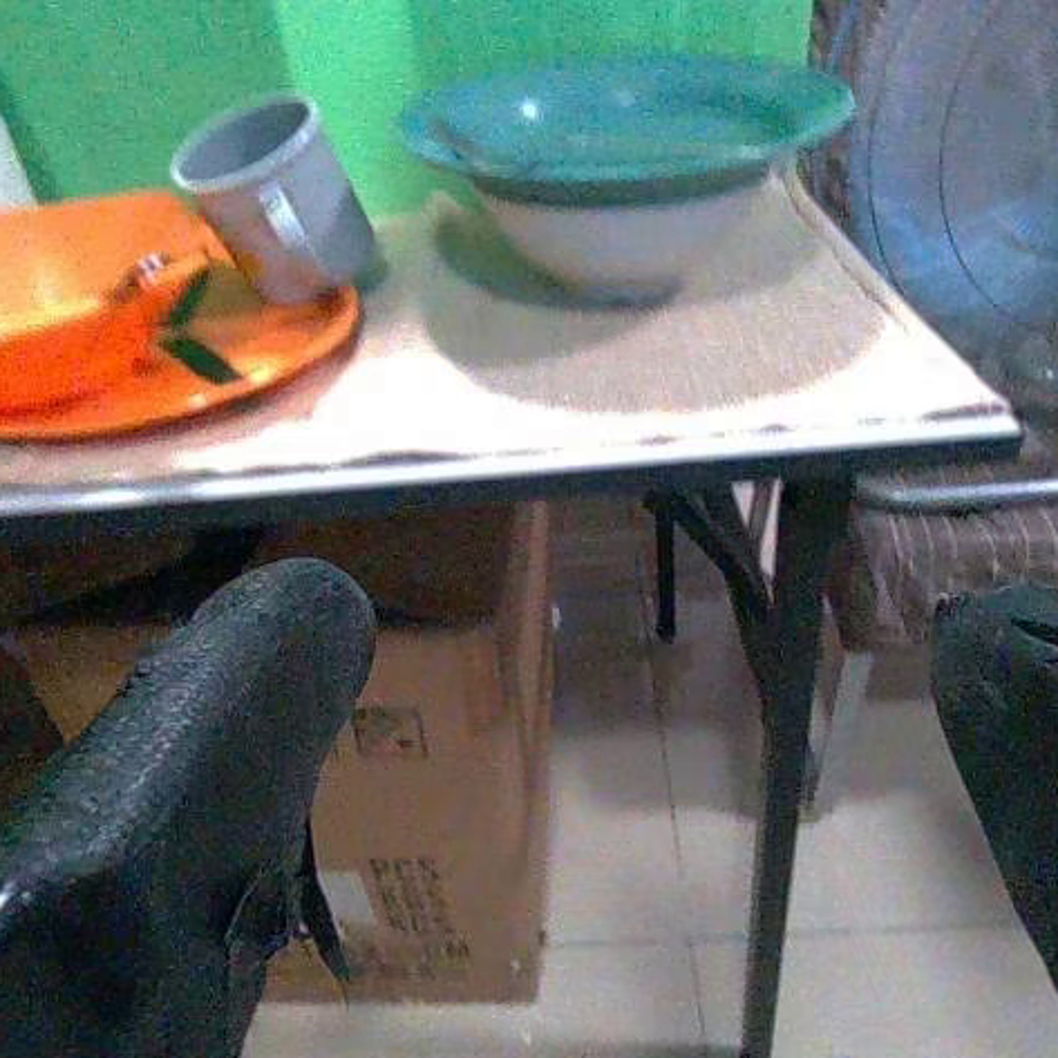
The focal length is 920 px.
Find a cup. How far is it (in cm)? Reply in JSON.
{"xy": [262, 173], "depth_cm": 39.8}
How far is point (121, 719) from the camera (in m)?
0.067
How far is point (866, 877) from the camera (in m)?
0.916
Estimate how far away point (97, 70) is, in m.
0.533
